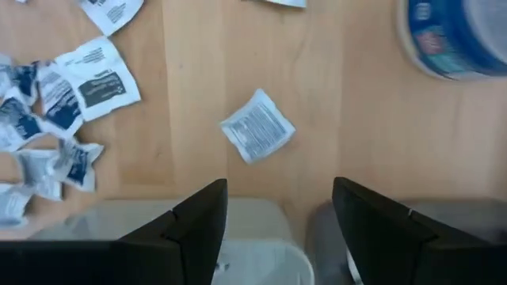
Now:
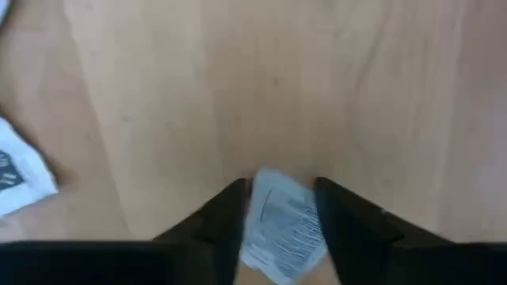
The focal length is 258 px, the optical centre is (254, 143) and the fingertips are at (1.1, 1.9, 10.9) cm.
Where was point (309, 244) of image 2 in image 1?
[268, 140]
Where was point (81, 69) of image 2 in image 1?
[163, 40]
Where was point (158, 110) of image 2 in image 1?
[197, 63]
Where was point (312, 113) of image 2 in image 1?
[272, 69]
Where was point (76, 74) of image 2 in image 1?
[160, 40]
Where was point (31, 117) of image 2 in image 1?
[134, 61]
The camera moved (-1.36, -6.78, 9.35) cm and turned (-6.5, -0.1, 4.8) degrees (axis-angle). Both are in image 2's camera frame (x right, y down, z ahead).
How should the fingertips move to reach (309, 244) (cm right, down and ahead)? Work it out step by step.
In image 1: (268, 140)
Lens distortion: small
Corrected for the turn = (268, 140) rotated by (6.5, 0.1, -4.8) degrees = (267, 109)
Parallax in y = 109 - 244 = -135 px
Pixels from centre = 109 - 143 = -34 px
Depth = (focal length * move down - pixels from centre * move ahead) / parallax = (258 * (-6.78) - (-34) * 9.35) / (-135) = (-1749.24 - (-317.9)) / (-135) = -1431.34 / (-135) = 10.6 cm
Right of the camera = (x - centre x) * depth / focal length = (309 - 254) * 10.6 / 258 = 2.3 cm
Down from the camera = (y - centre y) * depth / focal length = (244 - 143) * 10.6 / 258 = 4.1 cm
From the fingertips = (right, down, depth) - fingertips = (2.3, 4.1, 10.6) - (1.1, 1.9, 10.9) = (1.2, 2.2, -0.3) cm
Between the fingers? no
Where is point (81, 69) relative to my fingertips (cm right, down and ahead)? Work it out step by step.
In image 1: (163, 40)
Lens distortion: small
Corrected for the turn = (163, 40) rotated by (6.5, 0.1, -4.8) degrees = (149, 13)
Parallax in x = 149 - 81 = 68 px
Pixels from centre = 149 - 254 = -105 px
Depth = (focal length * move right - pixels from centre * move ahead) / parallax = (258 * (-1.36) - (-105) * 9.35) / 68 = (-350.88 - (-981.75)) / 68 = 630.87 / 68 = 9.3 cm
Right of the camera = (x - centre x) * depth / focal length = (81 - 254) * 9.3 / 258 = -6.2 cm
Down from the camera = (y - centre y) * depth / focal length = (69 - 143) * 9.3 / 258 = -2.7 cm
From the fingertips = (right, down, depth) - fingertips = (-6.2, -2.7, 9.3) - (1.1, 1.9, 10.9) = (-7.3, -4.6, -1.6) cm
Between the fingers? no
